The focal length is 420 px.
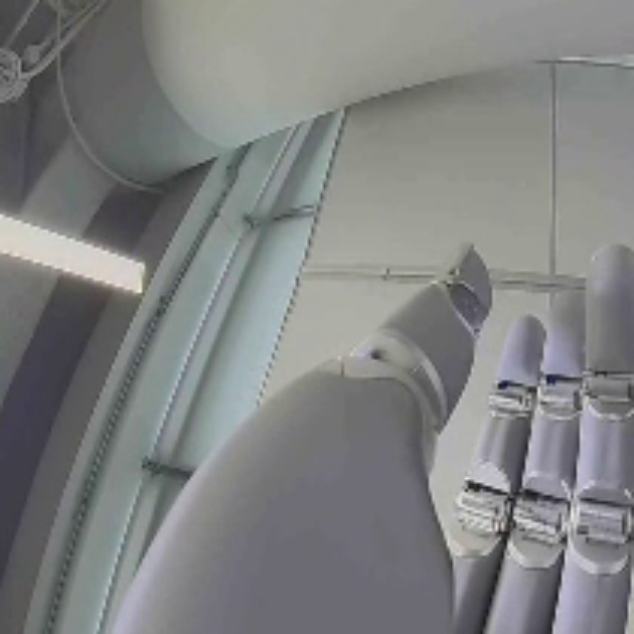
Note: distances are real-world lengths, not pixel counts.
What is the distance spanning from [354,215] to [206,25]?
84.1 cm

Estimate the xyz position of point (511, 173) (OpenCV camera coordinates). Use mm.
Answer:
(726, -471, 1443)

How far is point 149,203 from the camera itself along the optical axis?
2.203m

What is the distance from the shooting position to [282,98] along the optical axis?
5.614 ft

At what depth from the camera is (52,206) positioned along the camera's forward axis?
5.471ft

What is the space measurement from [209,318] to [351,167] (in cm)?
93.0

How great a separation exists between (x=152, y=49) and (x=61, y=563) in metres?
1.595

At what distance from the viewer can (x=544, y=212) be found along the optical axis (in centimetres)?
127.2

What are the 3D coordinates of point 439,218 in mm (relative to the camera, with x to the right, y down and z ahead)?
(435, -297, 1446)

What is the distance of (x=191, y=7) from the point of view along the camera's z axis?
1.412m

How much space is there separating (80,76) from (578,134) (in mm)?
2103

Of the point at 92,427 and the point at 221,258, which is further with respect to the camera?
the point at 221,258

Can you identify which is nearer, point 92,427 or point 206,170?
point 92,427

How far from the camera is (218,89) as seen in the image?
5.511 feet

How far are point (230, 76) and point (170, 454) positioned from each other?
1.303m

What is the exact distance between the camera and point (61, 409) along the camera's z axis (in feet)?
5.052

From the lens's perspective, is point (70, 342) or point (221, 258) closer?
point (70, 342)

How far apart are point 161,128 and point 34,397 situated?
3.493 feet

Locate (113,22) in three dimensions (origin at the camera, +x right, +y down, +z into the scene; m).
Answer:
(-0.853, -0.978, 1.484)

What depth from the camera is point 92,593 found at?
1.350 metres

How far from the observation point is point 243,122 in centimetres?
182.9
